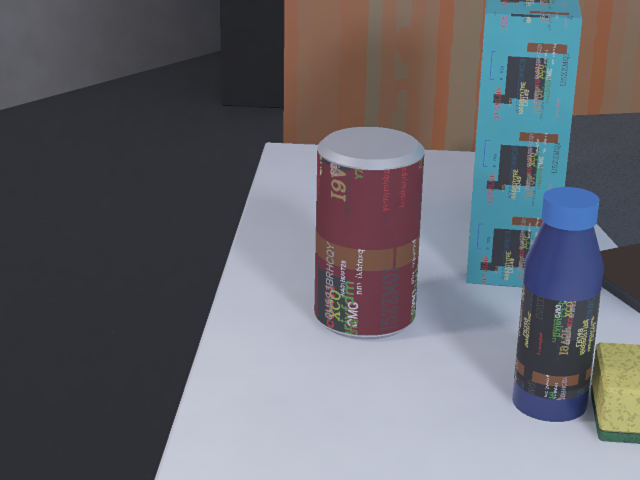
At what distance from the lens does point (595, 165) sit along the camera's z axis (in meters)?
1.120

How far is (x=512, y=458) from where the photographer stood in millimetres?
717

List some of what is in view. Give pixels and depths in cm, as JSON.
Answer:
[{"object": "can", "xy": [367, 231], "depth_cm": 80.0}]

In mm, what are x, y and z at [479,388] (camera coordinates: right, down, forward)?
(95, 88, 784)

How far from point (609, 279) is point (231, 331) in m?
0.263

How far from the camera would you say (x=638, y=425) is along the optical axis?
72.7 cm

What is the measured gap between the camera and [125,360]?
7.386ft

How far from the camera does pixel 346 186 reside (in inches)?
31.16

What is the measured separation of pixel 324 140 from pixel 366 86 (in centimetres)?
59.9

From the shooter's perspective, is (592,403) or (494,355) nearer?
(592,403)

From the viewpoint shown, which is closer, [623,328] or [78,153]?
[623,328]

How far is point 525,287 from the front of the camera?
734 mm

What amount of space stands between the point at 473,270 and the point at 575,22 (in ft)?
0.605

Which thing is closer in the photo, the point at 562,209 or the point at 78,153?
the point at 562,209

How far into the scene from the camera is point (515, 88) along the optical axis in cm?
84.9

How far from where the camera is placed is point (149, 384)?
7.155ft

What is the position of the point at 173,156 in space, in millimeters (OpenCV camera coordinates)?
(-348, -199, 3134)
